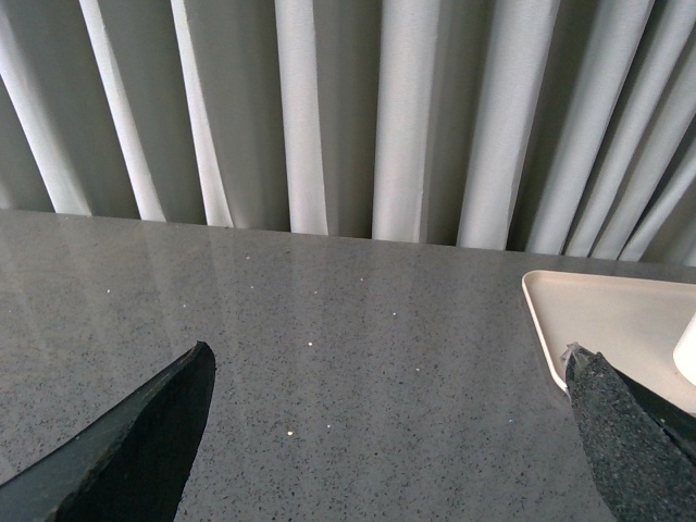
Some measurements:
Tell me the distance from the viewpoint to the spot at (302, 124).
about 58.7 cm
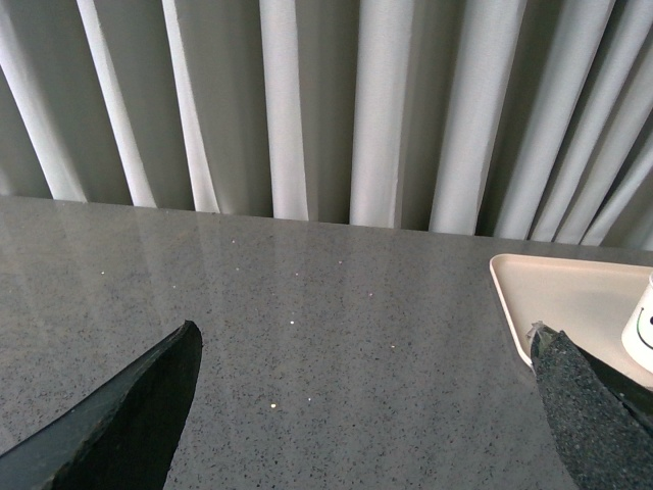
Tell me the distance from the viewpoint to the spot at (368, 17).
about 50.5 cm
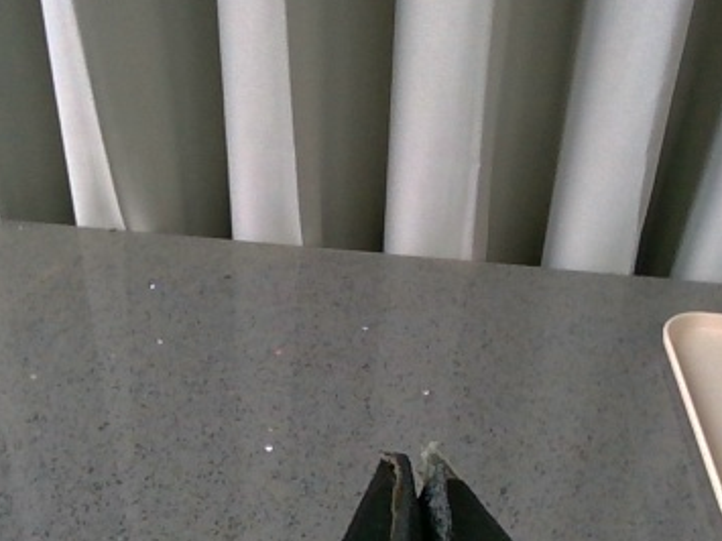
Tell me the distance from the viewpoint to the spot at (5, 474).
about 43.1 cm
